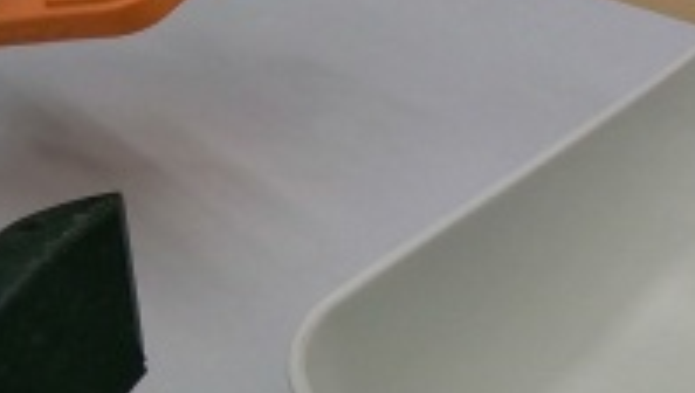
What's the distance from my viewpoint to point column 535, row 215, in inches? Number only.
7.3
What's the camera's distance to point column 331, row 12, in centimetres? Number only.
50.0
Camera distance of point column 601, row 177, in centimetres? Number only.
20.3
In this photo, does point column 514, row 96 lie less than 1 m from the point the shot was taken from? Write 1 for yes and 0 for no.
1
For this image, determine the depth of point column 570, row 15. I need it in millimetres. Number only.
462
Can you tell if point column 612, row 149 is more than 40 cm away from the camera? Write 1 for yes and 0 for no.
0
